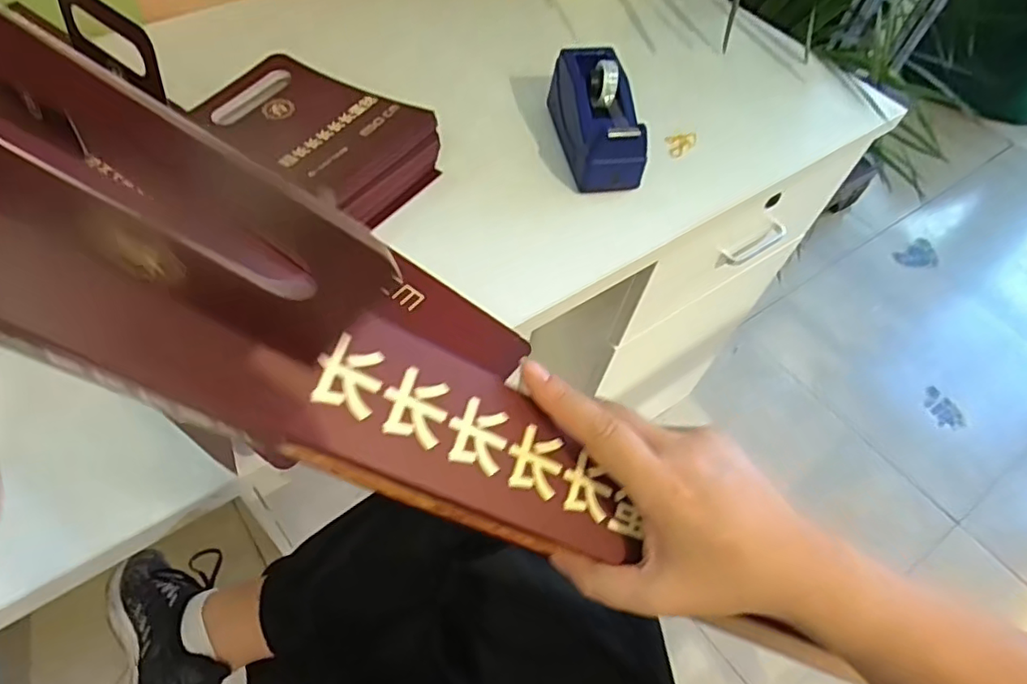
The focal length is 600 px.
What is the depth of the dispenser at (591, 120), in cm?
61.1
